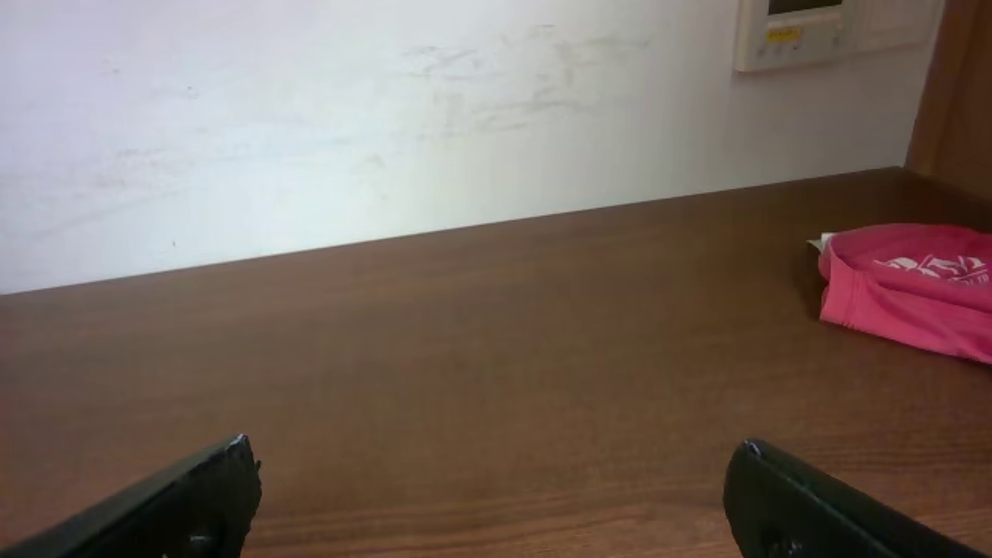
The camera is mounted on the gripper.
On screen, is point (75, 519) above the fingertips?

no

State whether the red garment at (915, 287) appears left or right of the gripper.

right

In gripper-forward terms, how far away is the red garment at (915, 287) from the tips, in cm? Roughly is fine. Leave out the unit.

27

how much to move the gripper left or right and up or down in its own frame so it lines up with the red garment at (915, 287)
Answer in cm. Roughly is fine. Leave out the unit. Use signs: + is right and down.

32, 9

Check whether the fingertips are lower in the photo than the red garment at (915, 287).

yes

